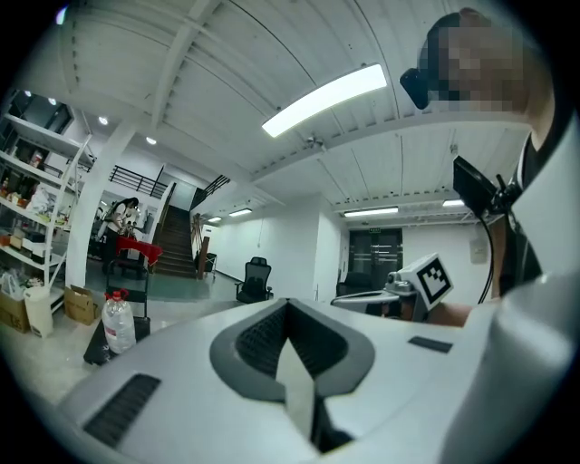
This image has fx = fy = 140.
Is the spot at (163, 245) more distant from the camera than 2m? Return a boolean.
True

